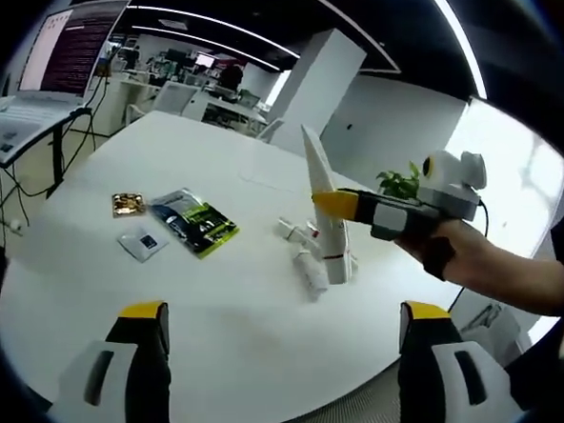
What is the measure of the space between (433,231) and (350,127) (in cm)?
384.9

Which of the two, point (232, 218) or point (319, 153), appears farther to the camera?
point (232, 218)

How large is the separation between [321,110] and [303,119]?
349 mm

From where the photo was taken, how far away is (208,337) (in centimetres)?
19.0

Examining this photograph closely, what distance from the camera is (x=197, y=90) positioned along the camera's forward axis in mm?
1513

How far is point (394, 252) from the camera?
0.687m

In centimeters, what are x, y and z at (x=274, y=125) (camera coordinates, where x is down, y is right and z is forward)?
(-87.3, -7.5, 191.7)

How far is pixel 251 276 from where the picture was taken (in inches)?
11.97

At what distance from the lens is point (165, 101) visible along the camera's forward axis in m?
1.293

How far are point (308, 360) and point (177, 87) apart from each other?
185.3cm

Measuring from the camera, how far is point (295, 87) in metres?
2.627

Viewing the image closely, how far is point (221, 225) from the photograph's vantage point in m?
0.370

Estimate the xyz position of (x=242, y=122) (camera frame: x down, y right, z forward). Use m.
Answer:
(-1.606, -0.717, 3.351)

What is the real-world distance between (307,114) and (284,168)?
7.821 ft

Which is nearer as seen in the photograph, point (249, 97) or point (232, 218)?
point (232, 218)

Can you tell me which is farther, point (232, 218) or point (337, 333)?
point (232, 218)

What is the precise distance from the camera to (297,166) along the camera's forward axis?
1.040 m

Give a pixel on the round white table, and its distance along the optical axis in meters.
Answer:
[234,319], 0.228 meters
